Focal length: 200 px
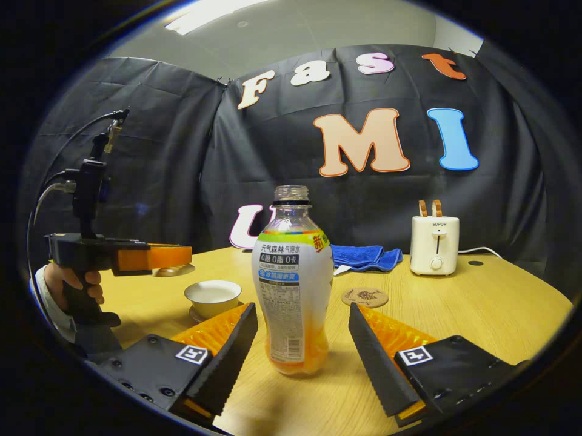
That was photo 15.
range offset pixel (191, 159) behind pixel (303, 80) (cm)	26
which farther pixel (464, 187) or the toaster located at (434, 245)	pixel (464, 187)
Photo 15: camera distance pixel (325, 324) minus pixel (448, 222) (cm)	-11
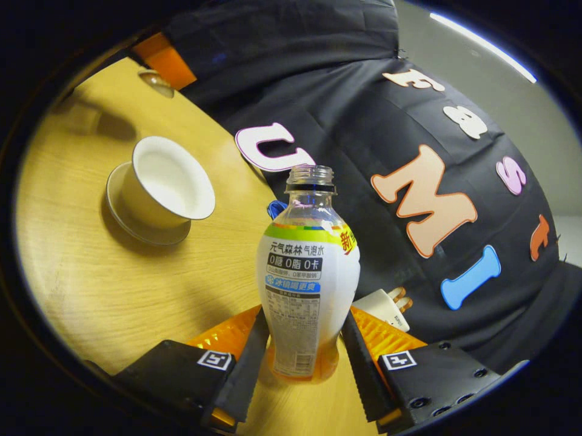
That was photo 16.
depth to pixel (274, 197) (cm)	82
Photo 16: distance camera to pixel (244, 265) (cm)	32
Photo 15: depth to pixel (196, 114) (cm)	109
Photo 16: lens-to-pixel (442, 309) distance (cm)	53
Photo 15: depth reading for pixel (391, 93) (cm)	62
